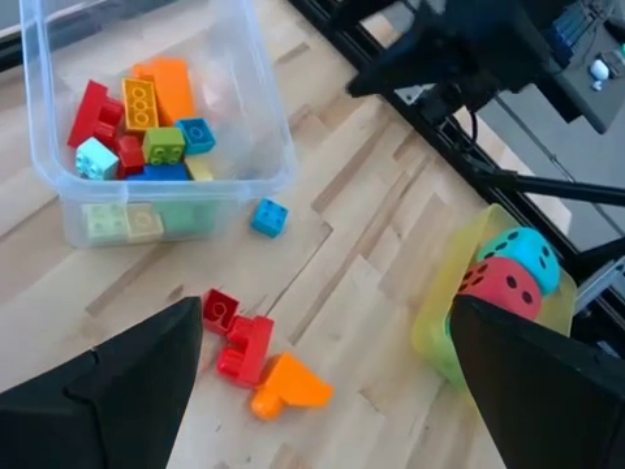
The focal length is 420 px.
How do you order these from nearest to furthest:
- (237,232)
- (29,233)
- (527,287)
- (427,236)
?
(29,233) < (237,232) < (527,287) < (427,236)

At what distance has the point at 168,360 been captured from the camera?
8.2 centimetres

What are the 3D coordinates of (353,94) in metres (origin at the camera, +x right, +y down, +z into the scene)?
(0.028, -0.097, 0.294)

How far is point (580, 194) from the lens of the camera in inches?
25.53

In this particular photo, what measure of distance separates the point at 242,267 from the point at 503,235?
38.9 centimetres

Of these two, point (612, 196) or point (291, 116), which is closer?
point (291, 116)

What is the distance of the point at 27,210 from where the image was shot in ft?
1.19

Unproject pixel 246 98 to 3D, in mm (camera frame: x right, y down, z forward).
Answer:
(-61, -125, 388)

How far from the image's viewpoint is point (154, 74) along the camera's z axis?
1.482ft

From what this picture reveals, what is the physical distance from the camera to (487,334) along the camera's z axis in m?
0.09

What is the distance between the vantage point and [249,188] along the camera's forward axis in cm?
31.6

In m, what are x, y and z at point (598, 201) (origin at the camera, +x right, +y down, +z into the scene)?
(0.423, -0.049, 0.641)

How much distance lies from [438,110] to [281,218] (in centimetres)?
36.3

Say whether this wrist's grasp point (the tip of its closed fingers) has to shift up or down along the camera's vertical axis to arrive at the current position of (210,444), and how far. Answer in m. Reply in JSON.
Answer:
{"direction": "down", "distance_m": 0.166}

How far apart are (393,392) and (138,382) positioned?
0.46 m

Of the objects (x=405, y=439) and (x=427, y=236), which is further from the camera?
(x=427, y=236)

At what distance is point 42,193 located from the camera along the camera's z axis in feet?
1.23

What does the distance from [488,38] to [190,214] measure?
286 mm

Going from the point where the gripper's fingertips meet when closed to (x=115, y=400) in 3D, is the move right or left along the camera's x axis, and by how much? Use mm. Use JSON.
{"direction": "left", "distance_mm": 35}

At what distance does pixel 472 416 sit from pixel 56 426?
567 mm

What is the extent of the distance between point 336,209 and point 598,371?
19.15 inches

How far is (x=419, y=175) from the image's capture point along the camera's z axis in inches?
26.25

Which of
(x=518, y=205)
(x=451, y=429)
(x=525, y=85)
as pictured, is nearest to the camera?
(x=525, y=85)

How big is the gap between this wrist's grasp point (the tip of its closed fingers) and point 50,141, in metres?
0.23

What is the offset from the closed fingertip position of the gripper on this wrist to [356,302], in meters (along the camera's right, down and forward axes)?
(0.047, 0.062, 0.397)

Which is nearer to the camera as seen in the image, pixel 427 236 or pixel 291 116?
pixel 291 116

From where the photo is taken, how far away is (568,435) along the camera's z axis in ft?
0.23
